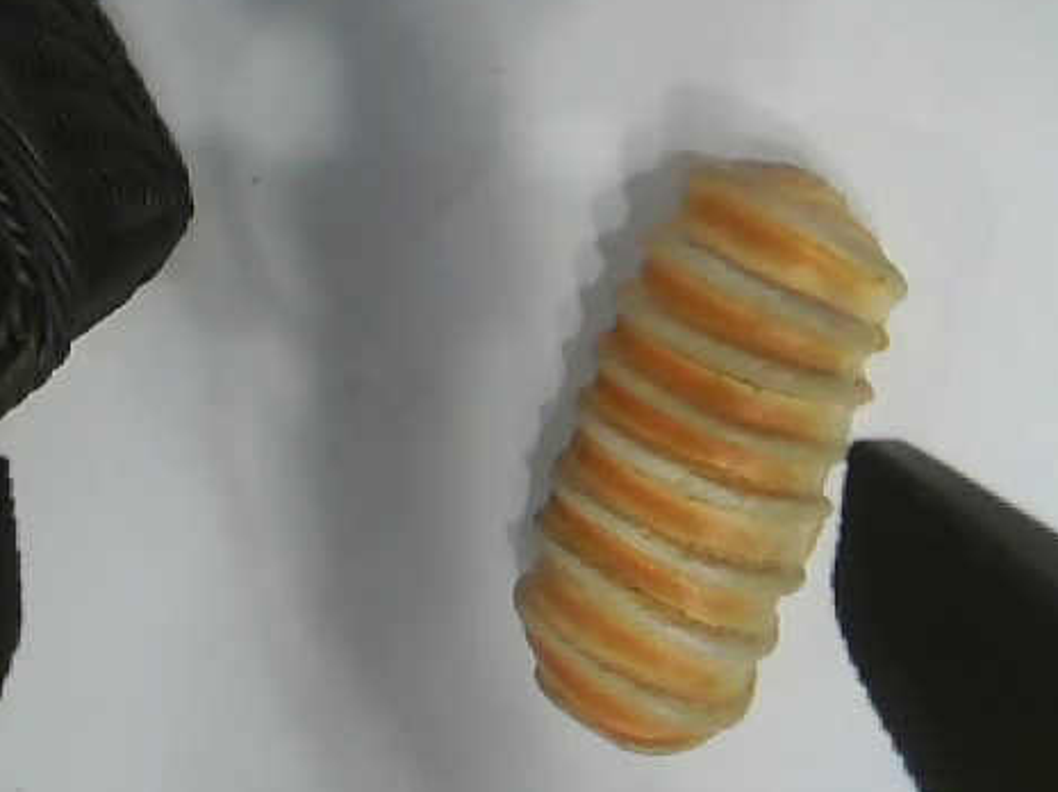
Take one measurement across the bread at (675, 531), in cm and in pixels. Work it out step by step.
Physical size ≈ 13.9 cm
Endpoints: (601, 735), (807, 173)
Size in the image = √((807 − 601)² + (735 − 173)²) = 599 px
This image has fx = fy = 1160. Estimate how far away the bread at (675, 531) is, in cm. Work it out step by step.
Distance from the camera = focal length × physical size ÷ size in the image = 1160 × 13.9 ÷ 599 = 26.9 cm
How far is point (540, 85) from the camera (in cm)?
32.0
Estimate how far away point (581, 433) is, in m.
0.289
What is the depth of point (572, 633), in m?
0.275
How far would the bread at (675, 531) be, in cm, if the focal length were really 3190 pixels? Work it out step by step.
Distance from the camera = focal length × physical size ÷ size in the image = 3190 × 13.9 ÷ 599 = 74.0 cm
